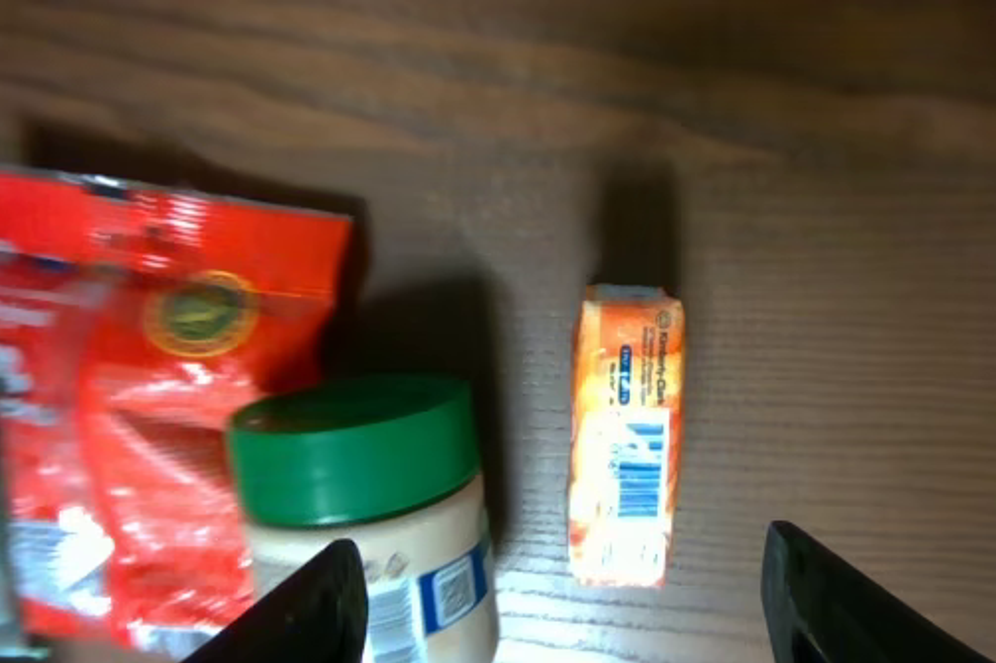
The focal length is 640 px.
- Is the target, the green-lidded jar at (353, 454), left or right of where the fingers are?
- left
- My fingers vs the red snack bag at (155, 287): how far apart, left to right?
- left 0.114 metres
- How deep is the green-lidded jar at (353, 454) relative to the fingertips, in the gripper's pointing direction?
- around 0.055 metres
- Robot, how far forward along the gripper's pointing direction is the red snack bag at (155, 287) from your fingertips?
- around 0.103 metres
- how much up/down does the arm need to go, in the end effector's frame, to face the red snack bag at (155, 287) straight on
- up 0.012 metres
